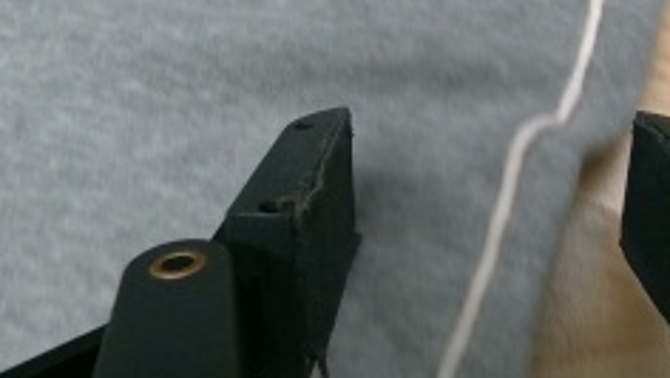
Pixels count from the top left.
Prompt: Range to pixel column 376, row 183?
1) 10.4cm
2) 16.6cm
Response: 1)

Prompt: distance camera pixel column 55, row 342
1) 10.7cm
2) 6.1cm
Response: 1)

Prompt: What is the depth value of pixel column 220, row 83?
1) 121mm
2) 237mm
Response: 1)

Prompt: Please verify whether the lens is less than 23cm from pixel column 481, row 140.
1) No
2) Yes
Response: 2)

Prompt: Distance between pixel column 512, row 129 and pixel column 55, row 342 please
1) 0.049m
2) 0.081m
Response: 2)

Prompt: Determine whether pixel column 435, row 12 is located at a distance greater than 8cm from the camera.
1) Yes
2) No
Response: 1)

